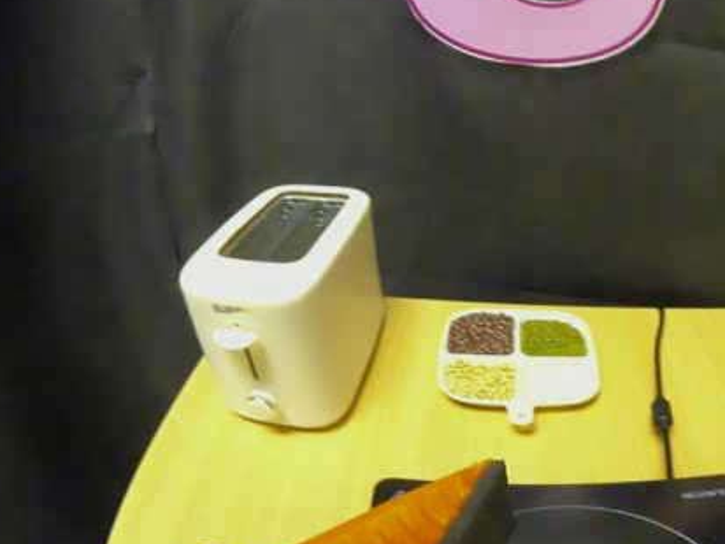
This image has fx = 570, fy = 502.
> If I'm looking through this camera, how far away is the spot at (332, 232)? Answer in a sentence.
The spot at (332, 232) has a depth from the camera of 19 inches.
> How far away does the spot at (513, 336) sit from the point where this was shot? Answer in a sentence.
From where the picture was taken, the spot at (513, 336) is about 22 inches away.
> I'd like the distance from the camera to the spot at (534, 495). Answer in a sentence.
The z-distance from the camera to the spot at (534, 495) is 13 inches.
> From the camera, how far is the spot at (704, 486)? Answer in a sentence.
Judging by eye, the spot at (704, 486) is 12 inches from the camera.
> How far would I have to move to get from the spot at (513, 336) to the spot at (704, 486) in a straight line? Answer in a sentence.
A straight line from the spot at (513, 336) to the spot at (704, 486) would be 11 inches long.
> What's the distance from my viewpoint to the spot at (508, 214)? Answer in a sentence.
The camera sees the spot at (508, 214) at a depth of 23 inches.
> how far away is the spot at (455, 60) from the camera in this shot
Answer in a sentence.
The camera sees the spot at (455, 60) at a depth of 20 inches.
> I want to know how far the spot at (190, 55) is from the camera. Answer in a sentence.
Seen from the camera, the spot at (190, 55) lies at a depth of 23 inches.
